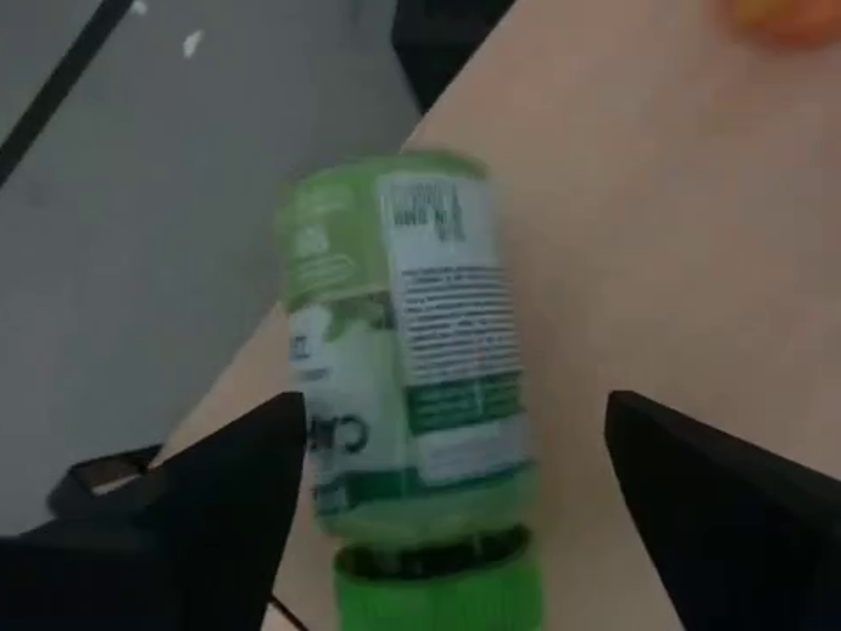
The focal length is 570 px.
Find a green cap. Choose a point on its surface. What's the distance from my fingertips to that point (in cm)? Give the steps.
Where the fingertips would meet: pixel (458, 420), depth: about 11.0 cm
Green cap: pixel (465, 586), depth: about 9.8 cm
Ahead = object depth - fingertip depth = 9.8 - 11.0 = -1.2 cm
Right of the fingertips: about 0.0 cm
Down from the fingertips: about 2.7 cm
Straight-line distance = sqrt(ahead^2 + right^2 + down^2) = sqrt((-1.2)^2 + 0.0^2 + 2.7^2) = 3.0 cm
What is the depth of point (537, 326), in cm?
14.3
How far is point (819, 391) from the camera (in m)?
0.130
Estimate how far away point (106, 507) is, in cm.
6.4
